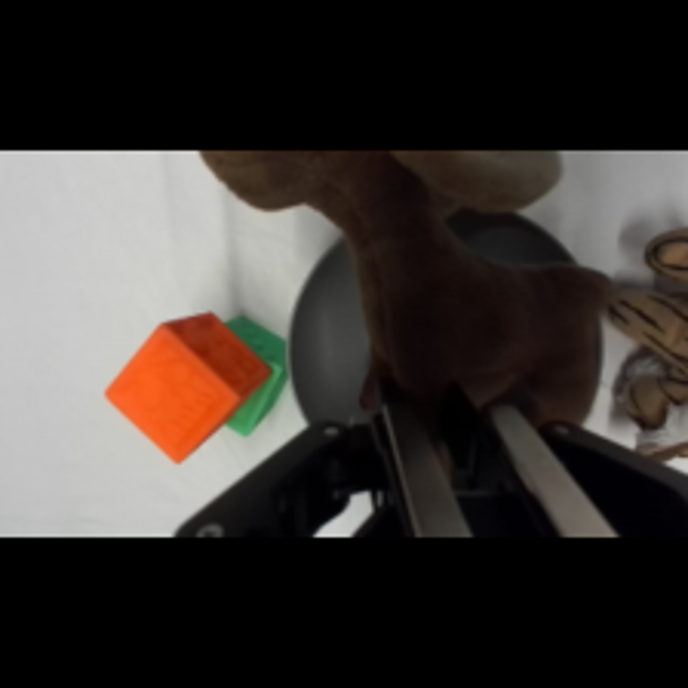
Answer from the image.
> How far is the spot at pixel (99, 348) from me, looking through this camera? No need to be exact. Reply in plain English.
In camera coordinates, the spot at pixel (99, 348) has a depth of 12 inches.
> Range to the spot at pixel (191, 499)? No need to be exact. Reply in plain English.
Seen from the camera, the spot at pixel (191, 499) lies at a depth of 13 inches.
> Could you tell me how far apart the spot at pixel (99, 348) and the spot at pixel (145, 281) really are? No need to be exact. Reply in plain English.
The real-world distance between the spot at pixel (99, 348) and the spot at pixel (145, 281) is approximately 3 inches.
